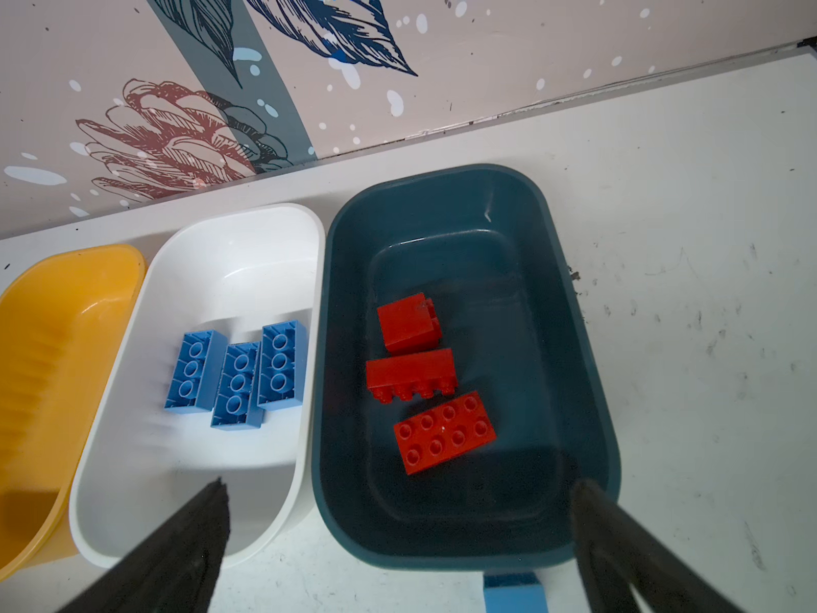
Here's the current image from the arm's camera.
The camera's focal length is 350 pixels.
[request] I'm curious how wide the teal container seen at x=451, y=235 is.
[reply] 164 mm.
[request] Checking: how far is the teal container seen at x=451, y=235 from my camera right now?
[reply] 315 mm.
[request] Which is farther away in this picture, the white container seen at x=233, y=277 or the blue brick seen at x=192, y=392?
[reply] The white container.
[request] Quick check: how far is the teal container seen at x=451, y=235 from the blue brick seen at x=192, y=392?
[reply] 255 mm.
